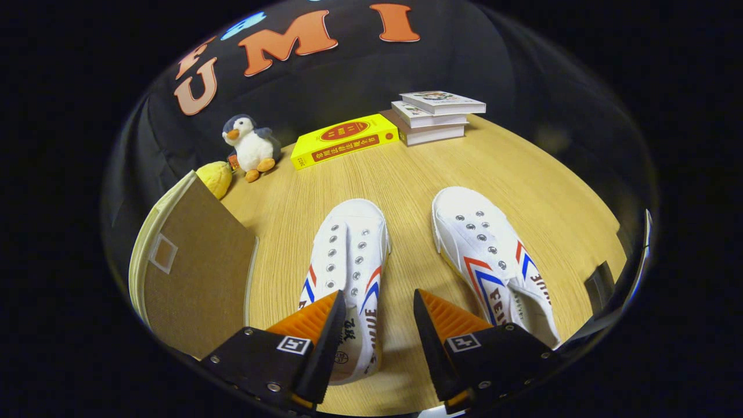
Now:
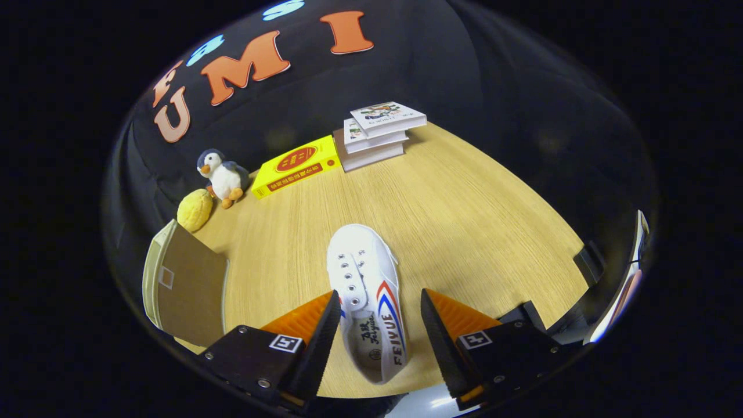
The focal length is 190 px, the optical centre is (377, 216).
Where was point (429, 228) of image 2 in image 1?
[517, 201]
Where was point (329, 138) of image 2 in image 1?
[380, 116]
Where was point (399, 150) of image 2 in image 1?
[460, 132]
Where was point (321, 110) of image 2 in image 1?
[365, 91]
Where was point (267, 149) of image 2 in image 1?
[302, 124]
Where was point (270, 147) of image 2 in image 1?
[306, 122]
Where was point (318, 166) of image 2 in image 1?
[375, 138]
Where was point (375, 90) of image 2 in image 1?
[418, 79]
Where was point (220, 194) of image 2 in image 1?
[246, 165]
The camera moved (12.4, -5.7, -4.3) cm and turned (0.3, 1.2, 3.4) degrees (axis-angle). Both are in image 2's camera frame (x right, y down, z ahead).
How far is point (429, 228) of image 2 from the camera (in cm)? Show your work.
Match in image 1: (517, 201)
Lens distortion: too large to triangulate
Depth by eye ≈ 27.6 cm
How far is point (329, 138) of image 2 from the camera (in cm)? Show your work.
Match in image 1: (380, 116)
Lens distortion: too large to triangulate
Depth by eye ≈ 53.9 cm
